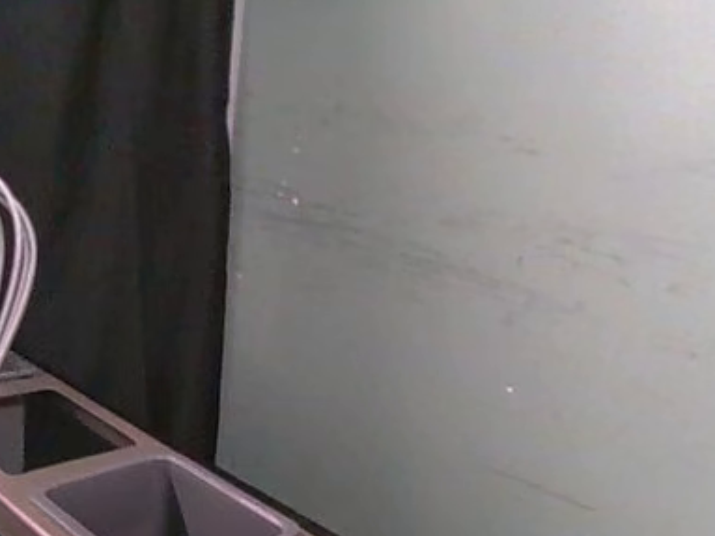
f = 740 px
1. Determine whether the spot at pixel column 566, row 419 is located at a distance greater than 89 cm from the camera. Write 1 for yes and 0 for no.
0
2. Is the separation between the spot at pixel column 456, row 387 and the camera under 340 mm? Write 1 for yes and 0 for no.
0
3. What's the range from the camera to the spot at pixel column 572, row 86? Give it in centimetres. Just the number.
69.3
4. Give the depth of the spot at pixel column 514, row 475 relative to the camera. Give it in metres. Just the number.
0.750
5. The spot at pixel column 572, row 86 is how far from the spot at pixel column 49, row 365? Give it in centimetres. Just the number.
70.6
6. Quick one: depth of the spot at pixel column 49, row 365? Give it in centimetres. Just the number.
93.8
